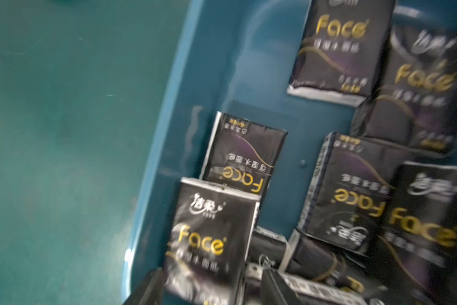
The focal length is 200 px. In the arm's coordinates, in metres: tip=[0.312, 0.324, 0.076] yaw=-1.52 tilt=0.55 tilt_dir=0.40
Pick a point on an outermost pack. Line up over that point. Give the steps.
Outermost pack: pixel (413, 114)
Spot straight below the gripper: (210, 271)
Error right in the picture ≈ 0.114 m
Error up in the picture ≈ 0.082 m
Picture right, in the arm's axes = (cos(yaw), sin(yaw)) = (cos(-1.52), sin(-1.52)) = (0.051, -0.999)
Picture up, in the arm's axes = (-sin(yaw), cos(yaw)) = (0.999, 0.051)
Move = error right × picture right + error up × picture up = 0.114 × (0.051, -0.999) + 0.082 × (0.999, 0.051) = (0.088, -0.110) m
New position = tip + move = (0.312, 0.324) + (0.088, -0.110) = (0.400, 0.214) m
Length of the move = √(0.088² + (-0.110)²) = 0.141 m
Lined up before the move (within 0.02 m)? 0.141 ≥ 0.02, so no
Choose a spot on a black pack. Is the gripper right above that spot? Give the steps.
Black pack: pixel (215, 215)
Spot straight below the gripper: (210, 271)
Error right in the picture ≈ 0.004 m
Error up in the picture ≈ 0.030 m
Picture right, in the arm's axes = (cos(yaw), sin(yaw)) = (cos(-1.52), sin(-1.52)) = (0.051, -0.999)
Picture up, in the arm's axes = (-sin(yaw), cos(yaw)) = (0.999, 0.051)
Move = error right × picture right + error up × picture up = 0.004 × (0.051, -0.999) + 0.030 × (0.999, 0.051) = (0.030, -0.002) m
New position = tip + move = (0.312, 0.324) + (0.030, -0.002) = (0.342, 0.322) m
Length of the move = √(0.030² + (-0.002)²) = 0.030 m
Lined up (within 0.02 m)? 0.030 ≥ 0.02, so no
